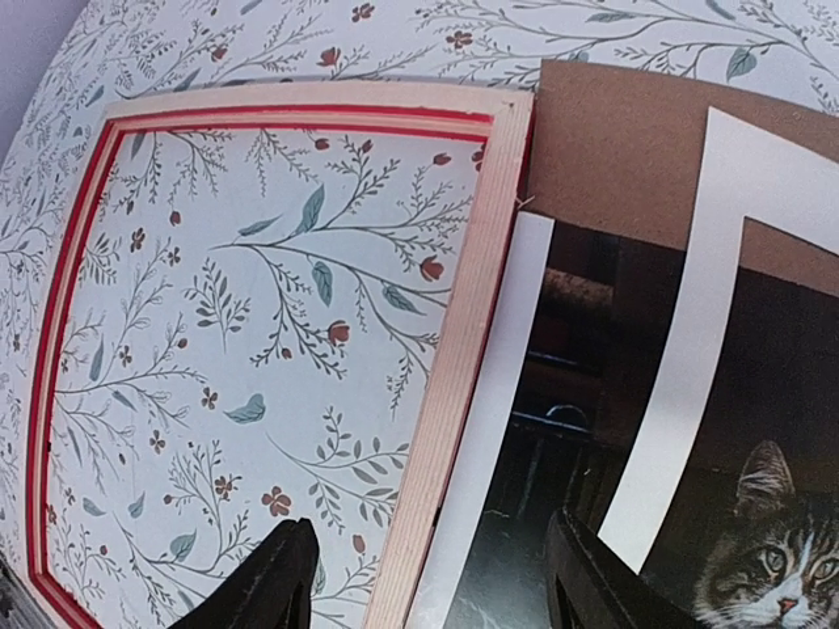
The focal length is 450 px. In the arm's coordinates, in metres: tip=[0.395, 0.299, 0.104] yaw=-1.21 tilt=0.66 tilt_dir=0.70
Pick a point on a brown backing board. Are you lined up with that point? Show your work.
Brown backing board: at (619, 134)
Going straight down, the gripper lands at: (479, 473)
Error right in the image ~ 0.073 m
Error up in the image ~ 0.147 m
Image right, in the arm's axes = (cos(yaw), sin(yaw)) = (cos(-1.21), sin(-1.21)) = (0.353, -0.936)
Image up, in the arm's axes = (-sin(yaw), cos(yaw)) = (0.936, 0.353)
Move = error right * image right + error up * image up = 0.073 * (0.353, -0.936) + 0.147 * (0.936, 0.353) = (0.163, -0.016) m
Target = tip + move = (0.395, 0.299) + (0.163, -0.016) = (0.558, 0.283) m
Length of the move = sqrt(0.163**2 + (-0.016)**2) = 0.164 m
Lined up (within 0.02 m)? 0.164 >= 0.02, so no
